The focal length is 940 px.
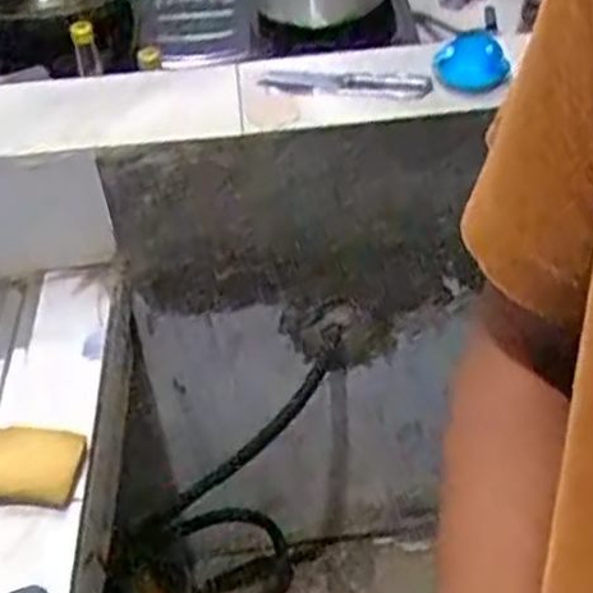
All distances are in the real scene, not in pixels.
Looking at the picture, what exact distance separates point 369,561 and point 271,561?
0.527 ft

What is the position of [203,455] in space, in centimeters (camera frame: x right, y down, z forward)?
(-12.1, 20.9, 123.5)

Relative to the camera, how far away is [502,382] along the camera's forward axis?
0.412m

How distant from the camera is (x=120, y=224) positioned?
3.400 ft

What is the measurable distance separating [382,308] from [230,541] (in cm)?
55.7

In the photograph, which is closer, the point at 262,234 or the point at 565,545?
the point at 565,545

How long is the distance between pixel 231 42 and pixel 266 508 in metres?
0.746

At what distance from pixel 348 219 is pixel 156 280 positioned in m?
0.233

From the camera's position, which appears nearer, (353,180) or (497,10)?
(353,180)

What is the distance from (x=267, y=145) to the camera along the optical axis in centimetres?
99.6

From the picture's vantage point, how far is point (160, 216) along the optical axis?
1.031 metres

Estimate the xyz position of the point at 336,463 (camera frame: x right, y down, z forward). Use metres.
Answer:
(0.059, 0.246, 1.384)

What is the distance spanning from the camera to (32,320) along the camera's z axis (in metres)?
1.041

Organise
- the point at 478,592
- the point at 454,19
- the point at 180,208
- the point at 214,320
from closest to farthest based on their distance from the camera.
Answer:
the point at 478,592 → the point at 180,208 → the point at 214,320 → the point at 454,19

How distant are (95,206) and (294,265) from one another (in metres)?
0.246

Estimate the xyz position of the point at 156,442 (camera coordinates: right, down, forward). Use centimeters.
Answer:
(-17.9, 18.8, 120.8)

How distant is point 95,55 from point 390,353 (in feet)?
1.874

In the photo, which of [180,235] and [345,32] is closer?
[180,235]

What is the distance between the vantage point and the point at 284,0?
1509 millimetres

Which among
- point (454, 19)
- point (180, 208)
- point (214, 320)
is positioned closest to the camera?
point (180, 208)

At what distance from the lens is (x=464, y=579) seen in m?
0.410

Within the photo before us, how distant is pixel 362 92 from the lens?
3.329 feet

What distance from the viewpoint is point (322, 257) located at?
1.123m
